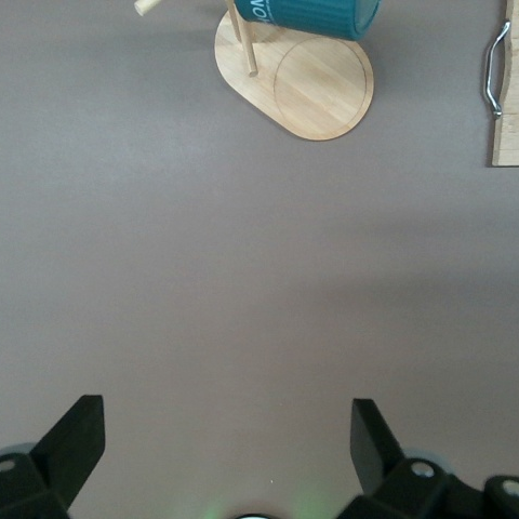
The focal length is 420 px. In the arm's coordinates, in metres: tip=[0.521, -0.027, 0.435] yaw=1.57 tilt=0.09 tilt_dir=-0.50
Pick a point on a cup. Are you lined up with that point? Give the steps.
Cup: pixel (316, 16)
Where the gripper would land: (261, 256)
Gap right in the picture ≈ 0.051 m
Gap up in the picture ≈ 0.213 m
Picture right, in the arm's axes = (cos(yaw), sin(yaw)) = (cos(1.57), sin(1.57)) = (0.001, 1.000)
Picture up, in the arm's axes = (-sin(yaw), cos(yaw)) = (-1.000, 0.001)
Move = gap right * picture right + gap up * picture up = 0.051 * (0.001, 1.000) + 0.213 * (-1.000, 0.001) = (-0.213, 0.051) m
New position = tip + move = (0.521, -0.027) + (-0.213, 0.051) = (0.308, 0.024) m
Length of the move = sqrt((-0.213)^2 + 0.051^2) = 0.219 m
Lined up (within 0.02 m)? 0.219 >= 0.02, so no
